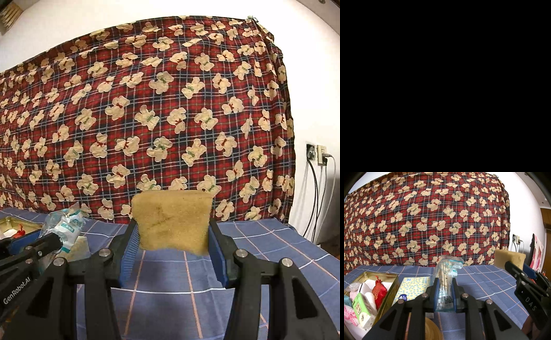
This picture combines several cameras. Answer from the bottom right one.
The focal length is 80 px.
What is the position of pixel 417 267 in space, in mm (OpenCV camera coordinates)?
(-161, 40, 433)

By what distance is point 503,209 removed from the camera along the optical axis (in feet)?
1.33

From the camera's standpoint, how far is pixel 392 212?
306 mm

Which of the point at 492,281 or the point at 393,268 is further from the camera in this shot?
the point at 393,268

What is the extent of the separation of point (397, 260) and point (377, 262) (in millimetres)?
172

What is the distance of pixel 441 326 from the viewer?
0.428ft

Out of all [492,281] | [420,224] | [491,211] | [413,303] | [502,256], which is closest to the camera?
[413,303]

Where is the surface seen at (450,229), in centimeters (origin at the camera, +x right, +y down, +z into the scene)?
(2.7, -17.5, 41.7)

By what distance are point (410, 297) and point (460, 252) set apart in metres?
0.40

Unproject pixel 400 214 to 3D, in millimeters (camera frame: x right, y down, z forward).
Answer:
(-239, -246, 325)

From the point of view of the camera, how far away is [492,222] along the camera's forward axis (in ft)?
1.42

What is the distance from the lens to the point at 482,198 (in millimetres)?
384

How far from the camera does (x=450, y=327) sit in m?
0.13

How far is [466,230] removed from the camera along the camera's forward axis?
0.45 m

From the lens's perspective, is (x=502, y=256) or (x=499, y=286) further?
(x=499, y=286)

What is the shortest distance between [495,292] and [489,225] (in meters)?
0.42

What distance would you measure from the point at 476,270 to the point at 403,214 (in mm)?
528

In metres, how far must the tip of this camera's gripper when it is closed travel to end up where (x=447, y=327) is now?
0.12

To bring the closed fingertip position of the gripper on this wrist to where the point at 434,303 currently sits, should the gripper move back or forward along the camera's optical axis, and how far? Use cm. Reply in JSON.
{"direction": "back", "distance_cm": 6.3}

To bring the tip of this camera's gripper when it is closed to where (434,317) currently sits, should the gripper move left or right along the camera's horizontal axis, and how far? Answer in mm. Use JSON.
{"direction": "left", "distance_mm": 27}

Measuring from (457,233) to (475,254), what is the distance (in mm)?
189

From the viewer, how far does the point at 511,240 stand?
0.54 m

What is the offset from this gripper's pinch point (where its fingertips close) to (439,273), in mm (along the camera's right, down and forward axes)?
(-9, -13, 0)

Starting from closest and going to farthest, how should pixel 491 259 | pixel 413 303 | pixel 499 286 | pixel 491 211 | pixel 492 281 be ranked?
pixel 413 303 < pixel 499 286 < pixel 492 281 < pixel 491 211 < pixel 491 259

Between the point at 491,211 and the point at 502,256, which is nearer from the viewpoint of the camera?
the point at 502,256

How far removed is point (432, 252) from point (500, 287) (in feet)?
1.31

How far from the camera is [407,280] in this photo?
21.5cm
